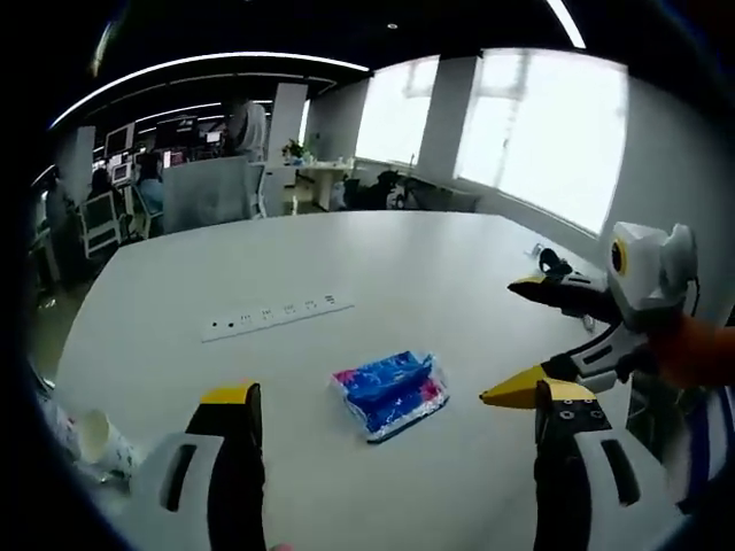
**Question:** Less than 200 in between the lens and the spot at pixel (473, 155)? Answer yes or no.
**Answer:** yes

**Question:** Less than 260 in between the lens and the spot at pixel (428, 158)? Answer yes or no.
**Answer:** yes

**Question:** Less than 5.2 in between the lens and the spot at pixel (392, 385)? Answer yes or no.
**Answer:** no

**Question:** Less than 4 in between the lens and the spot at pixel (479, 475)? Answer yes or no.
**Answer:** no

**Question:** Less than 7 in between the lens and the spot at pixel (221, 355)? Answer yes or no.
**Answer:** no

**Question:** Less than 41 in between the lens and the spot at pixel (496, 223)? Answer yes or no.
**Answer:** no

